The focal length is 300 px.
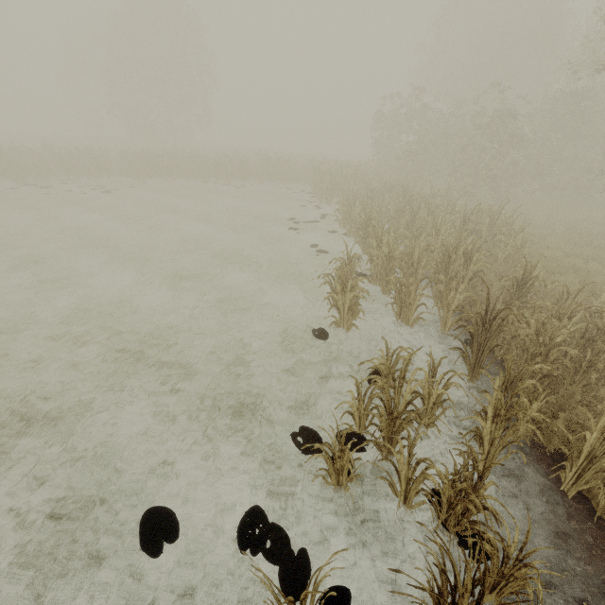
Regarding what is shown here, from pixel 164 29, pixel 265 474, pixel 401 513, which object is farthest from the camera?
pixel 164 29

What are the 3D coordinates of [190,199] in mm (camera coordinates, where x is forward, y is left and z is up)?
(18047, 6683, 6119)

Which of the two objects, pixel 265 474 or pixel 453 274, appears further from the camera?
pixel 453 274

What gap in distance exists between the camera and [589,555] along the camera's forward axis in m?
3.44

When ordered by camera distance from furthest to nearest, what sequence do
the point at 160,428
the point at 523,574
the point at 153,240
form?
the point at 153,240, the point at 160,428, the point at 523,574

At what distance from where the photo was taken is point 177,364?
6.48 meters

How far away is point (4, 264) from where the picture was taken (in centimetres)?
998

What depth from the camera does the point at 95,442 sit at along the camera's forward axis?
4.87 metres

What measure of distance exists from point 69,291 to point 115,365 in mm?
4064

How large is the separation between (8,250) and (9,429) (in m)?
9.18

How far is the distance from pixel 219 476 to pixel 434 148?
22661 mm

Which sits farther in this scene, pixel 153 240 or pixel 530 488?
pixel 153 240

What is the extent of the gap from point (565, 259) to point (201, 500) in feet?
41.1

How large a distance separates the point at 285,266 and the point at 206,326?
4.15 meters

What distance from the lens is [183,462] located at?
4.65m

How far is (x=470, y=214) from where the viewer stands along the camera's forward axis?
10.0 metres

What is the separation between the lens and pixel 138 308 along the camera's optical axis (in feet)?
27.1

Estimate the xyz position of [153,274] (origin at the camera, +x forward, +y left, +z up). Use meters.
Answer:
(9.95, 4.90, 0.92)

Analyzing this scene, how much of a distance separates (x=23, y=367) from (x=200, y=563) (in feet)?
18.1

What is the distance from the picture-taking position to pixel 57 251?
36.1 ft

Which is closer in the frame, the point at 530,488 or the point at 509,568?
the point at 509,568

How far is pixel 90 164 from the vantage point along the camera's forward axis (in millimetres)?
20172
